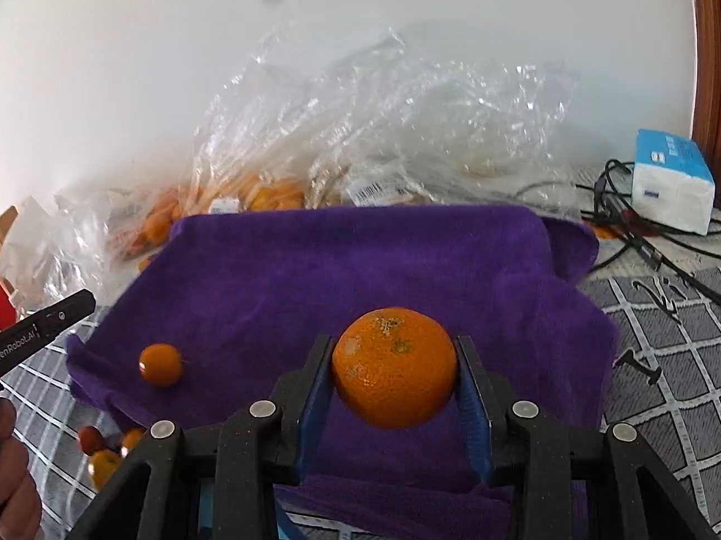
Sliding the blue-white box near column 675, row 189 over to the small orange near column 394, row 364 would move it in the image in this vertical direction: down.
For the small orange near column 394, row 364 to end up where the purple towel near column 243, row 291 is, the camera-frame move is 12.4 centimeters left, 0.2 centimeters up and 17.0 centimeters forward.
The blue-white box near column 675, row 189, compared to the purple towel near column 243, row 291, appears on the right side in the image.
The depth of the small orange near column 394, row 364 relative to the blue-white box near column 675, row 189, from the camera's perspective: closer.
